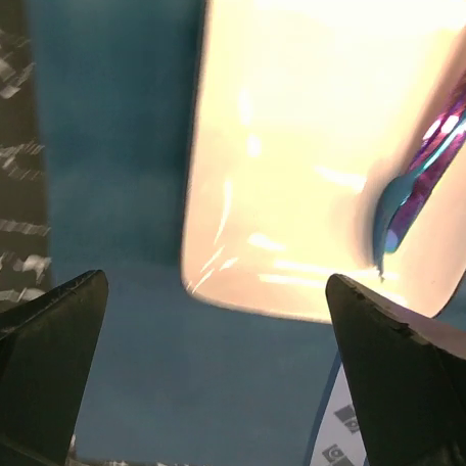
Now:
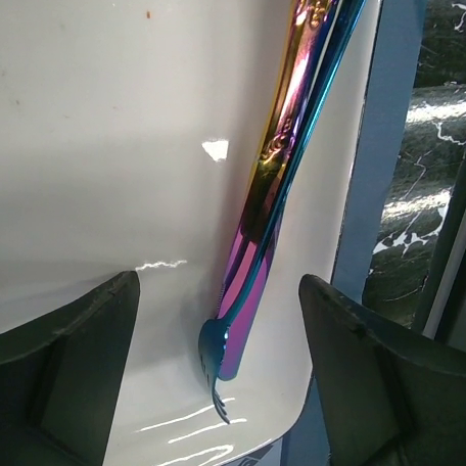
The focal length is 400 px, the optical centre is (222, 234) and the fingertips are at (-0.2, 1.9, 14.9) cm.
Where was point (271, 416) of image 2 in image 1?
[422, 297]
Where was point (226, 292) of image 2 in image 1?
[422, 151]
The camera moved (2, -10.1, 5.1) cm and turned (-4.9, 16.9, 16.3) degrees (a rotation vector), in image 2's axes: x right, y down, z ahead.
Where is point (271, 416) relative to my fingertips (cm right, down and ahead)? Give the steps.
In image 1: (422, 297)
Lens distortion: small
With the camera's turn undone = (422, 297) rotated by (4.9, -16.9, -16.3) degrees = (295, 221)
Shift in y = 221 - 416 = -195 px
Pixels from centre = 221 - 234 = -13 px
Depth = (focal length * move down - pixels from centre * move ahead) / shift = (400 * (-10.1) - (-13) * 5.1) / (-195) = (-4040 - (-66.3)) / (-195) = -3973.7 / (-195) = 20.4 cm
Right of the camera = (x - centre x) * depth / focal length = (271 - 222) * 20.4 / 400 = 2.5 cm
Down from the camera = (y - centre y) * depth / focal length = (416 - 234) * 20.4 / 400 = 9.3 cm
From the fingertips = (right, down, depth) - fingertips = (2.5, 9.3, 20.4) - (-0.2, 1.9, 14.9) = (2.7, 7.4, 5.5) cm
Is that point where the fingertips would close? no
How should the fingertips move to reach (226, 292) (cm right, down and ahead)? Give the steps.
In image 1: (422, 151)
Lens distortion: small
With the camera's turn undone = (422, 151) rotated by (4.9, -16.9, -16.3) degrees = (262, 90)
Shift in y = 90 - 292 = -202 px
Pixels from centre = 90 - 234 = -144 px
Depth = (focal length * move down - pixels from centre * move ahead) / shift = (400 * (-10.1) - (-144) * 5.1) / (-202) = (-4040 - (-734.4)) / (-202) = -3305.6 / (-202) = 16.4 cm
Right of the camera = (x - centre x) * depth / focal length = (226 - 222) * 16.4 / 400 = 0.2 cm
Down from the camera = (y - centre y) * depth / focal length = (292 - 234) * 16.4 / 400 = 2.4 cm
From the fingertips = (right, down, depth) - fingertips = (0.2, 2.4, 16.4) - (-0.2, 1.9, 14.9) = (0.4, 0.5, 1.5) cm
Is that point where the fingertips would close? maybe
